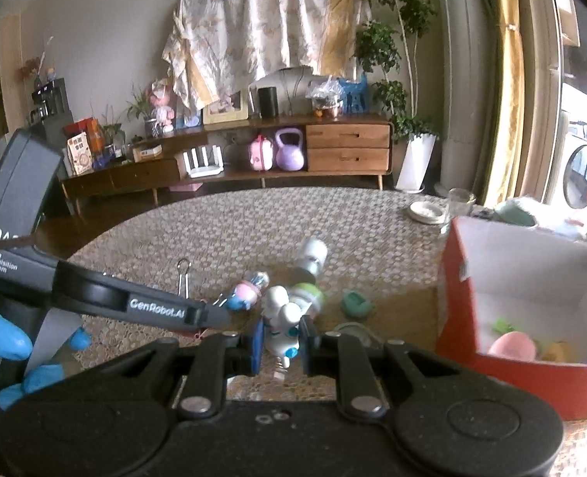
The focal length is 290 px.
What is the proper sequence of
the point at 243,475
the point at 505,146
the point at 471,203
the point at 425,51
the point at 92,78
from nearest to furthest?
the point at 243,475
the point at 471,203
the point at 505,146
the point at 425,51
the point at 92,78

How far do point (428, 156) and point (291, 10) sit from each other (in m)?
1.280

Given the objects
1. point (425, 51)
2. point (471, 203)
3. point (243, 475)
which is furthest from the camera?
point (425, 51)

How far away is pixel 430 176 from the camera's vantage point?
1.870m

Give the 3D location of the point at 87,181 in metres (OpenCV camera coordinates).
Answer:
(-1.614, -0.475, 1.828)

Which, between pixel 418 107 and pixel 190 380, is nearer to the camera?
pixel 190 380

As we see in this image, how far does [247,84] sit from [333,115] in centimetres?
59.1

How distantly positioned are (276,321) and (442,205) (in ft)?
1.914

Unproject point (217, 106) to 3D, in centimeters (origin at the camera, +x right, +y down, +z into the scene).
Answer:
(-51.8, -92.7, 182.5)

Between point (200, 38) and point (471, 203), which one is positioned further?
point (200, 38)

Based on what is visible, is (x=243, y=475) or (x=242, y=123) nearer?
(x=243, y=475)

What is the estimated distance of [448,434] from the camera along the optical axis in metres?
0.041

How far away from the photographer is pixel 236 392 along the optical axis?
0.260 m

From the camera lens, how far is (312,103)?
168.3 centimetres

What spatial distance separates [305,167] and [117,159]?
4.680 feet

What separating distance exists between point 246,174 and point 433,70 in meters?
1.414

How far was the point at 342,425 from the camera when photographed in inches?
1.92

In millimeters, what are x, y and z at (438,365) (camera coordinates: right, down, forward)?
(43, 36, 71)

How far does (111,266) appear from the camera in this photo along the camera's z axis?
0.464 meters

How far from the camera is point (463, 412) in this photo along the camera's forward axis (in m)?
0.046

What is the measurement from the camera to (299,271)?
0.376 m

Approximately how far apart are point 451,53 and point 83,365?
6.642ft

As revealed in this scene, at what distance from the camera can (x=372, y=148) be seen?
64.20 inches
